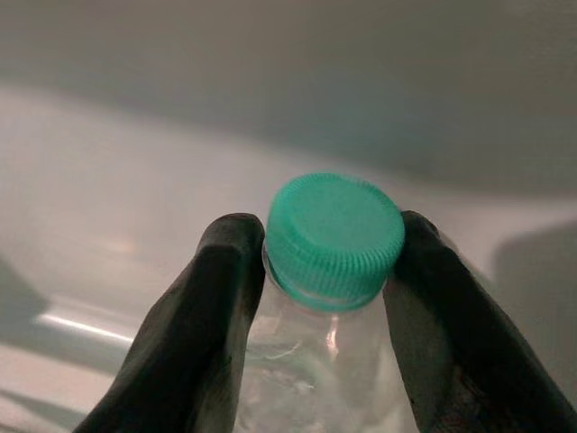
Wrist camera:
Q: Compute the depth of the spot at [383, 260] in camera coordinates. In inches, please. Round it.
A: Roughly 3 inches.
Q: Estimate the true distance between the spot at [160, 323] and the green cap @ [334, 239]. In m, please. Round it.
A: Roughly 0.04 metres.
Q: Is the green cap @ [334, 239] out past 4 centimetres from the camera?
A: Yes.
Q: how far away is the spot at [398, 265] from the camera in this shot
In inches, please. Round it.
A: Roughly 3 inches.
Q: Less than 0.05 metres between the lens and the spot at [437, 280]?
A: No.
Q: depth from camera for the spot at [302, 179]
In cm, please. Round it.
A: Roughly 9 centimetres.
